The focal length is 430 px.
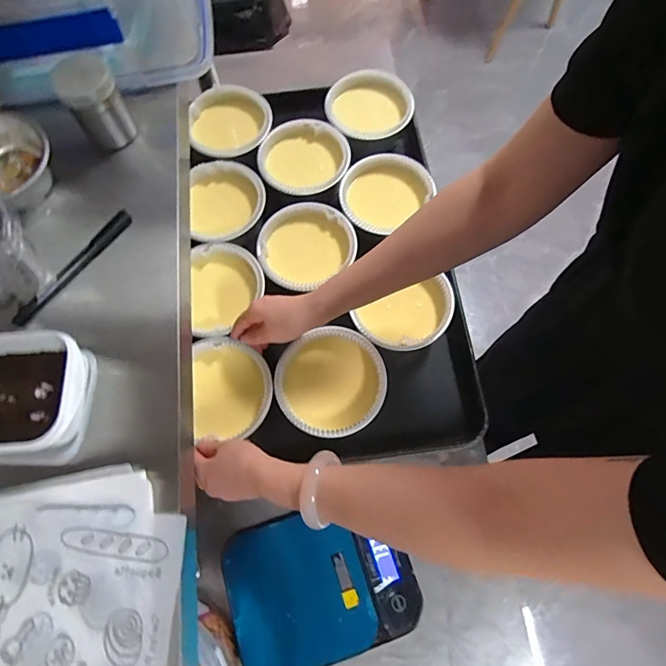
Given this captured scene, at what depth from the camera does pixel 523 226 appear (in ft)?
1.32

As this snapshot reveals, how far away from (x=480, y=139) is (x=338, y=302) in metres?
1.48

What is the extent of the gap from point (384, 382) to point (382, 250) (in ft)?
0.57

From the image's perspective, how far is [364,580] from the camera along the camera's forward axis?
1.540ft

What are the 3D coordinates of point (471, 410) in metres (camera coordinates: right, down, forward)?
(0.181, 0.102, 0.557)

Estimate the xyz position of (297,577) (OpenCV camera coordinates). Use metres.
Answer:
(-0.039, 0.273, 0.476)

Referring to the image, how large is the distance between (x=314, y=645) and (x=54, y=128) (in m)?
0.62

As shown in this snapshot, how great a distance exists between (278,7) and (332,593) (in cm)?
133.4

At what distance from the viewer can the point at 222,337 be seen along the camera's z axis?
21.50 inches

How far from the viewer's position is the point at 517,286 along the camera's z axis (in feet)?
4.34

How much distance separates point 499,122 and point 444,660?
1740mm

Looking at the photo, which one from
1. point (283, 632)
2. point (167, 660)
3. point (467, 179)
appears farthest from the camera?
point (283, 632)

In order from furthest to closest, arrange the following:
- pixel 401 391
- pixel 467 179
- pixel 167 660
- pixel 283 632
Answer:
pixel 401 391
pixel 283 632
pixel 467 179
pixel 167 660

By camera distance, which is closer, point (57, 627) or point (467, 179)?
point (57, 627)

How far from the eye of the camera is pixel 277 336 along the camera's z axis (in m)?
0.48

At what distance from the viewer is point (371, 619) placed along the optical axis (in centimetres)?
45.3

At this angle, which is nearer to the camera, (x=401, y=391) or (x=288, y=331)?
(x=288, y=331)

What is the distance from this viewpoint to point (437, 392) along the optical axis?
0.57m

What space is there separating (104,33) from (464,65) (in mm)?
1706

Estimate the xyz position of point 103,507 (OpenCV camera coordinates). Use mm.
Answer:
(-172, 131, 320)

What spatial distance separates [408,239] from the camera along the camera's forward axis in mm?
431

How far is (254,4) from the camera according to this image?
105.6 cm

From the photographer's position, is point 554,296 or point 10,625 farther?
point 554,296
